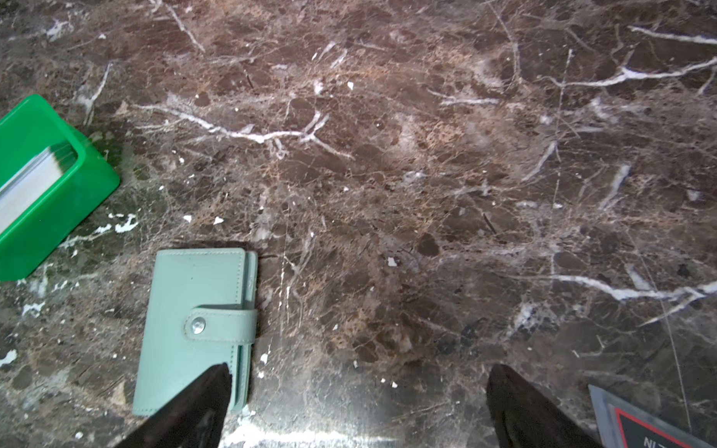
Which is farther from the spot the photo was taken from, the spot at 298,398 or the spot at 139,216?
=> spot at 139,216
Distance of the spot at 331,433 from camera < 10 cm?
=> Nope
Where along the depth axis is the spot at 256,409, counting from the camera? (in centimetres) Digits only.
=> 18.0
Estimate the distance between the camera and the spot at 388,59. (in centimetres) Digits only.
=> 24.9
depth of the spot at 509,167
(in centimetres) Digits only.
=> 21.0
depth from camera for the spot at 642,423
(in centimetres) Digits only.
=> 15.2
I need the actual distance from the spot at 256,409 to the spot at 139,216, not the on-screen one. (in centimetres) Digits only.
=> 18.5
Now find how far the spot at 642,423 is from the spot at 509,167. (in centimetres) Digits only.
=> 17.1
